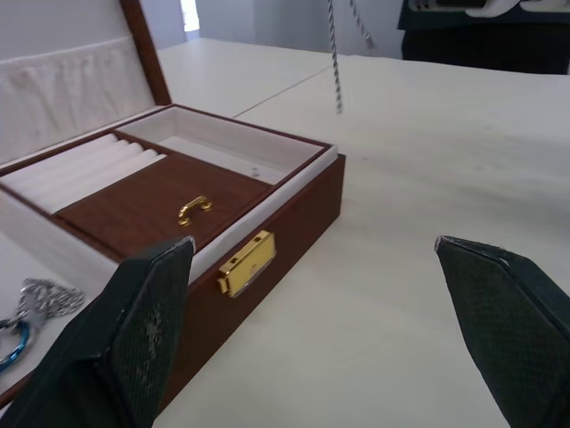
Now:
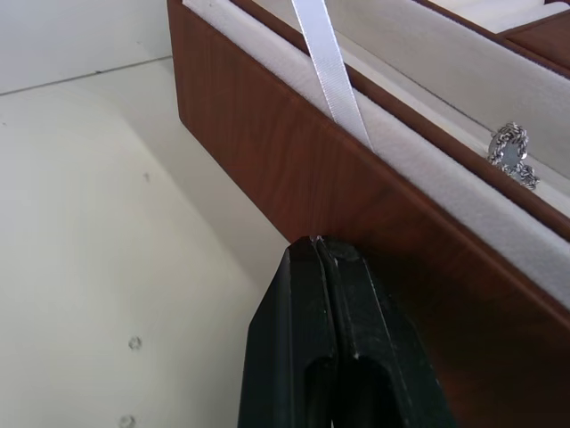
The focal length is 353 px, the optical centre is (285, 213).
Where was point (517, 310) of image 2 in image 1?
on the gripper
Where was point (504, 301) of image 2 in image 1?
on the gripper
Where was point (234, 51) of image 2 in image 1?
out of view
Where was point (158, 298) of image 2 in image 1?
out of view
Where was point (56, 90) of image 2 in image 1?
out of view
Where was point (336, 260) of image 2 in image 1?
on the gripper
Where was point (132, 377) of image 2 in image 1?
out of view
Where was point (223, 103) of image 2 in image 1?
out of view
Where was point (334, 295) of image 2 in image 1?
on the gripper
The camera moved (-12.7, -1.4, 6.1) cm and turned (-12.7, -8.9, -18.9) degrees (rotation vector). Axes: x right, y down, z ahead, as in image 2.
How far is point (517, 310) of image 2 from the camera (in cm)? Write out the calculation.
Match in image 1: it moves with the camera, so can't triangulate
Depth ≈ 6.5 cm
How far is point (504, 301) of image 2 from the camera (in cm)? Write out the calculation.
Match in image 1: it moves with the camera, so can't triangulate
Depth ≈ 6.6 cm
